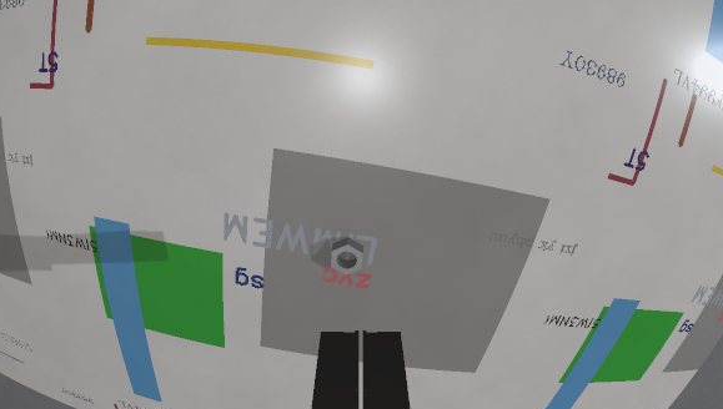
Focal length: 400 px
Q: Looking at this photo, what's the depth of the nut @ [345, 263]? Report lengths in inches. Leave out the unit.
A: 6.5
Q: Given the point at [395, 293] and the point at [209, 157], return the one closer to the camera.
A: point at [209, 157]
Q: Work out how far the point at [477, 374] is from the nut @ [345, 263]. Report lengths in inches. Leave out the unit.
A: 4.1
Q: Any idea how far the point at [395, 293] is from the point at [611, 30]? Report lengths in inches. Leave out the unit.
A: 5.8
